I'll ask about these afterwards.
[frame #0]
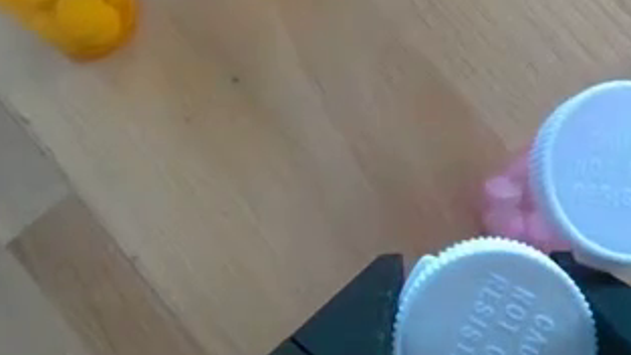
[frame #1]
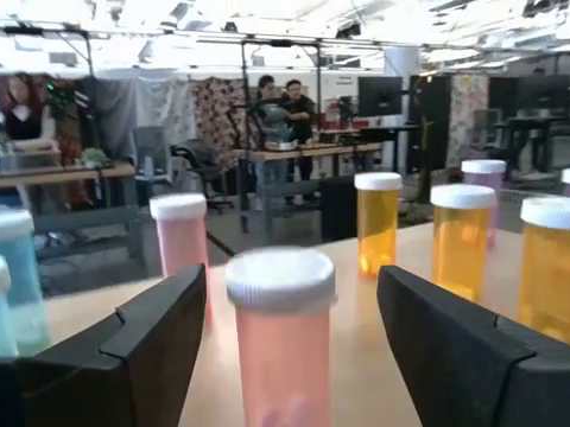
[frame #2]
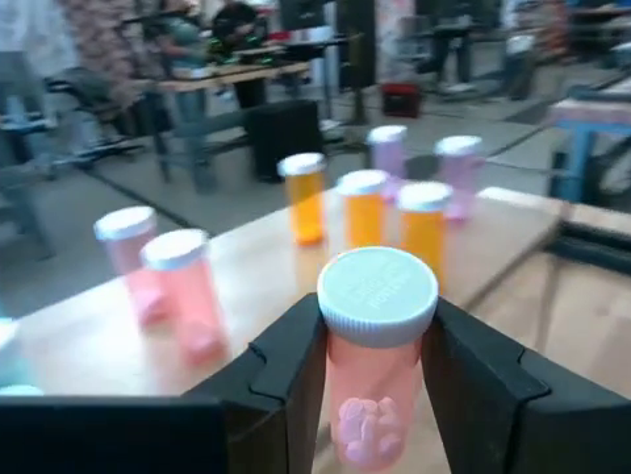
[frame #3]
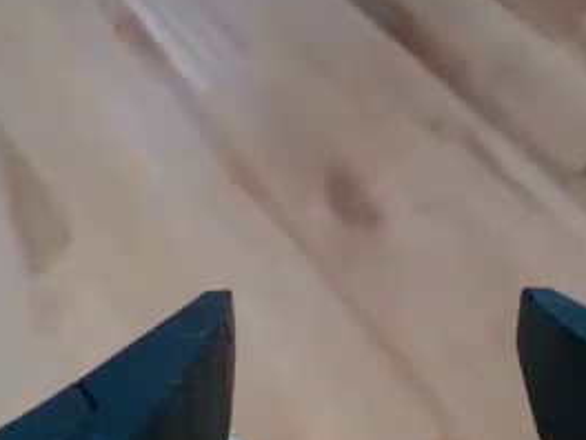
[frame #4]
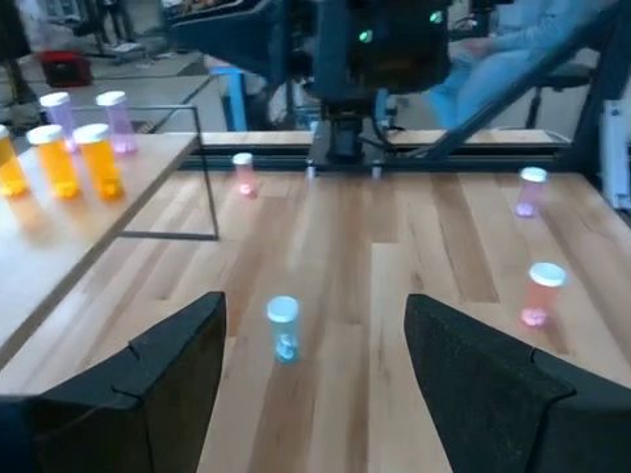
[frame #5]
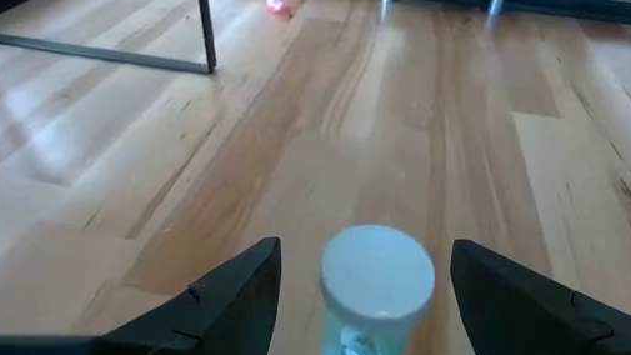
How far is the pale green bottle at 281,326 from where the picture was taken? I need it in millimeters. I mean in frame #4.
It's 368 millimeters away.
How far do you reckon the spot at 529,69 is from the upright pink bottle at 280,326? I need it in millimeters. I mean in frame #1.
Estimated: 5414 millimeters.
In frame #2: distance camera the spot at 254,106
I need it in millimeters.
I'd estimate 3274 millimeters.
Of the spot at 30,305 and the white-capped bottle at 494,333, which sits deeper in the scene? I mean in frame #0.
My answer is the spot at 30,305.
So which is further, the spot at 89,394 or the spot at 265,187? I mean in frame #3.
That would be the spot at 265,187.
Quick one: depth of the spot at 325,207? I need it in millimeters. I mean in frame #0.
150 millimeters or so.
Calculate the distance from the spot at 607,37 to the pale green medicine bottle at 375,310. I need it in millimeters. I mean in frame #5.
Just about 407 millimeters.
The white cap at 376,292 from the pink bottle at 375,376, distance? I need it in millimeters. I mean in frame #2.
Around 20 millimeters.
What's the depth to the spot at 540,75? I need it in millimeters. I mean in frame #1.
4318 millimeters.
